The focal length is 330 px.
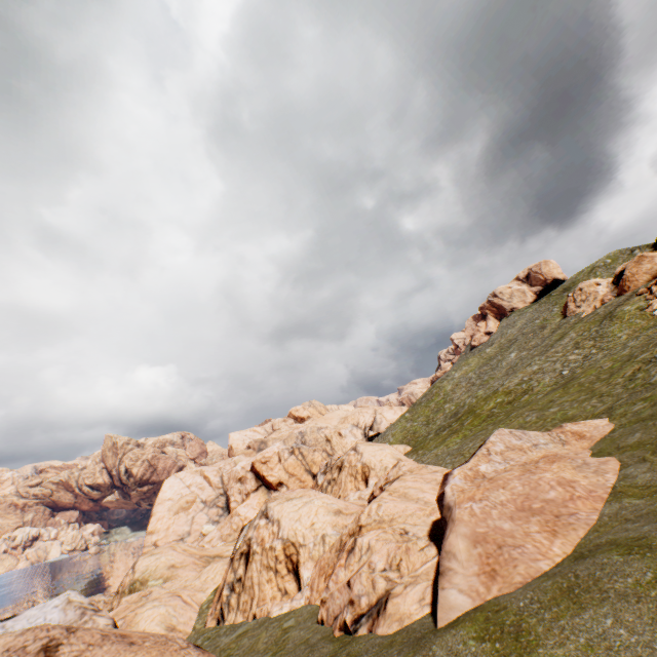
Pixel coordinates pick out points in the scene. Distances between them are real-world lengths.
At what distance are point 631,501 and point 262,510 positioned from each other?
2298cm

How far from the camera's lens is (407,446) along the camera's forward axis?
61.1 metres

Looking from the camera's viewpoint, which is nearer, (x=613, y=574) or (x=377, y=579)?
(x=613, y=574)

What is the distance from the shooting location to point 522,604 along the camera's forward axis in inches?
231

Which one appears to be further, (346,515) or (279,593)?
(346,515)

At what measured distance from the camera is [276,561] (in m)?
20.5

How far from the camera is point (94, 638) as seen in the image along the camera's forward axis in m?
12.6

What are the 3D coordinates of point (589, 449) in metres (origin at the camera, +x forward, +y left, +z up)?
(15.73, -12.51, -5.78)

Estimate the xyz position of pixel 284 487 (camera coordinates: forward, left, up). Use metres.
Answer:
(71.75, 9.53, -34.64)

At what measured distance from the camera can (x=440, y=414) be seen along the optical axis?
7306 centimetres

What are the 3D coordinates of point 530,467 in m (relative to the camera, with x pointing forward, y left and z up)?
(13.62, -8.37, -5.77)

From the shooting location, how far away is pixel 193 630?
23.3 metres

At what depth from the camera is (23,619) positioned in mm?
14172

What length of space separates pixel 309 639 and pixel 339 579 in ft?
7.23

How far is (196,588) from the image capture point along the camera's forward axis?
27500 millimetres

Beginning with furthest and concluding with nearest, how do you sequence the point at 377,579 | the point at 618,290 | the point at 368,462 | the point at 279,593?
the point at 618,290, the point at 368,462, the point at 279,593, the point at 377,579

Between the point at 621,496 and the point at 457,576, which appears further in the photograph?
the point at 621,496

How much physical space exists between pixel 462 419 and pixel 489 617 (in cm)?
5036

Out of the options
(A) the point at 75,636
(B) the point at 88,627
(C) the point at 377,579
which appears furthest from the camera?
(B) the point at 88,627

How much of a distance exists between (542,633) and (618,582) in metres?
1.52

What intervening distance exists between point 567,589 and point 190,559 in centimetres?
4336

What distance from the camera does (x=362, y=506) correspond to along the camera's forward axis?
25156 mm

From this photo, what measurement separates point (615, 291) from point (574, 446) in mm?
64438
